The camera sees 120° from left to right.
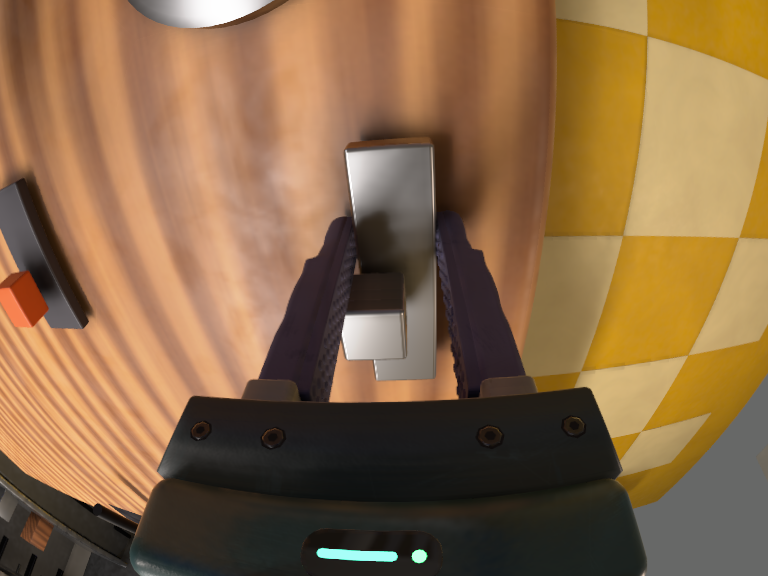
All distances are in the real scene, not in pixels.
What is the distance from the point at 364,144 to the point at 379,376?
12.5cm

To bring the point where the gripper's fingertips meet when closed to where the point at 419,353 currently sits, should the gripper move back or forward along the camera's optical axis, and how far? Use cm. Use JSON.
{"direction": "forward", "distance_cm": 2.5}

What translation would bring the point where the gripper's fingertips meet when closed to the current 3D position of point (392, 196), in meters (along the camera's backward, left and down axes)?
(0.023, 0.002, -0.010)

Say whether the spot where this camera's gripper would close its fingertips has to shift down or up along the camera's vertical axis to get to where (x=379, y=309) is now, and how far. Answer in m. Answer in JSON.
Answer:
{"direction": "down", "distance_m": 0.034}

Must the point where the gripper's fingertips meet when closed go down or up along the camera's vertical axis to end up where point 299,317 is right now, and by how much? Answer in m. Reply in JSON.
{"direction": "down", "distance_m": 0.035}

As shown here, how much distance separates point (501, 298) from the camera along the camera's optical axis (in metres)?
0.196

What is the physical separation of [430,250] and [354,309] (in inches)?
1.74

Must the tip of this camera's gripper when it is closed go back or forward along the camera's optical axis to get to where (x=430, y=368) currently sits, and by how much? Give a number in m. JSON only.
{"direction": "forward", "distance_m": 0.031}

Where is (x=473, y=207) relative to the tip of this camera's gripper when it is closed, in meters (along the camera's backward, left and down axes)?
(-0.001, -0.037, -0.011)

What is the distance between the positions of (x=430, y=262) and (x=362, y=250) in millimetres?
30

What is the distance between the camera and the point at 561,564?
0.115 feet

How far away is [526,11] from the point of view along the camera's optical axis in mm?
113

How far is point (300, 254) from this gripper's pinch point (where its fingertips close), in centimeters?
5.3

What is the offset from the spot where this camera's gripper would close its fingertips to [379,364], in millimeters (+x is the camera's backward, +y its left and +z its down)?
(-31, 8, 68)

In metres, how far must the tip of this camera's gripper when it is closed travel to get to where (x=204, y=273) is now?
0.114

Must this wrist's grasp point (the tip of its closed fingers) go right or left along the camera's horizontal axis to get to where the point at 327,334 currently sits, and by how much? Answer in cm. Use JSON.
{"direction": "left", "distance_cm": 2.1}

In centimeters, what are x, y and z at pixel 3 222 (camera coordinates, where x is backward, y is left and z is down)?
(-15.7, 27.1, -4.7)

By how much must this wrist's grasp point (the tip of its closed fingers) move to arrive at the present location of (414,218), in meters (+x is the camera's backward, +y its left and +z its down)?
(0.018, -0.007, -0.002)

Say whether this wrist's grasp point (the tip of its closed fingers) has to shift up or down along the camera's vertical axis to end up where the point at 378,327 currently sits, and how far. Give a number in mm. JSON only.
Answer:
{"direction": "down", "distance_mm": 41}

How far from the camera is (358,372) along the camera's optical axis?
233 mm
